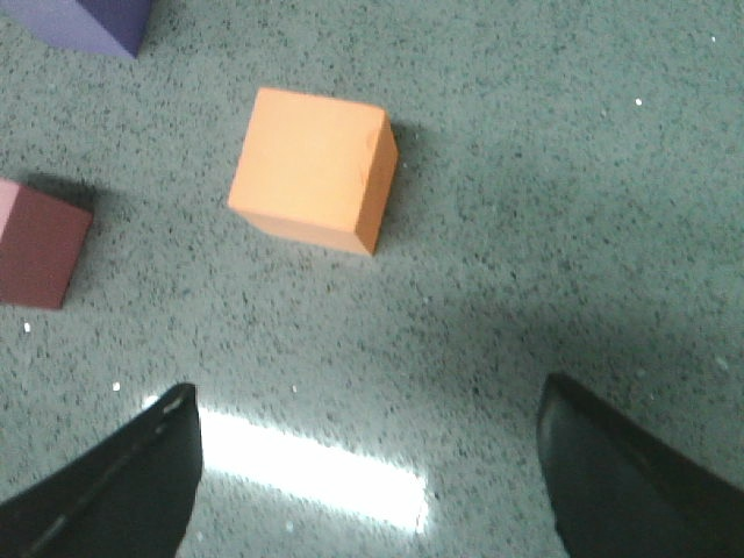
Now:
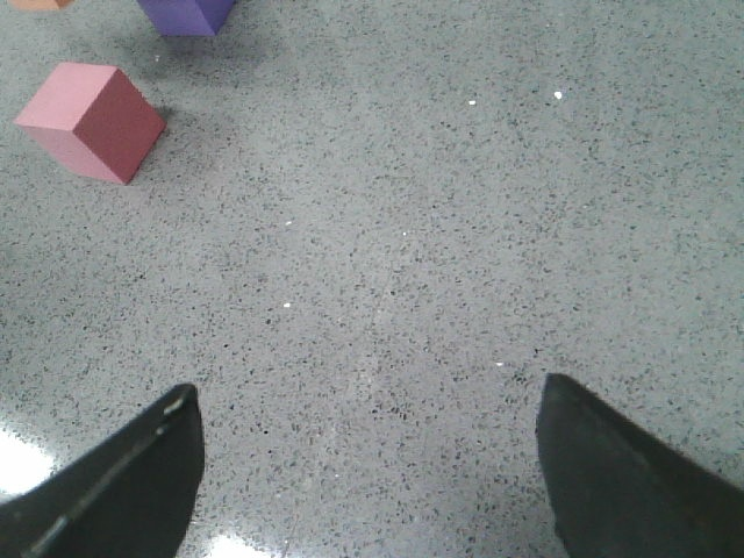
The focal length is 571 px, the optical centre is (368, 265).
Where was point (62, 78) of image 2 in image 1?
out of view
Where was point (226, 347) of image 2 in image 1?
out of view
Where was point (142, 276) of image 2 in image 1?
hidden
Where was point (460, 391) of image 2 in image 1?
out of view
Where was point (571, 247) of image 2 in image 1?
hidden
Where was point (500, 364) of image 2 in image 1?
out of view
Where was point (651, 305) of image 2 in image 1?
hidden
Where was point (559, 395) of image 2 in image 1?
on the gripper
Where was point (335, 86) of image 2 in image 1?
hidden
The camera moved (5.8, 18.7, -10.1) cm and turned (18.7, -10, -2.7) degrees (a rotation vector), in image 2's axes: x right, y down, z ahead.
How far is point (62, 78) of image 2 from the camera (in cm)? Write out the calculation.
Same point in image 1: out of view, so can't triangulate
Depth ≈ 41.0 cm
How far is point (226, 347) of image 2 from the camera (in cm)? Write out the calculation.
Same point in image 1: out of view, so can't triangulate
Depth ≈ 33.6 cm
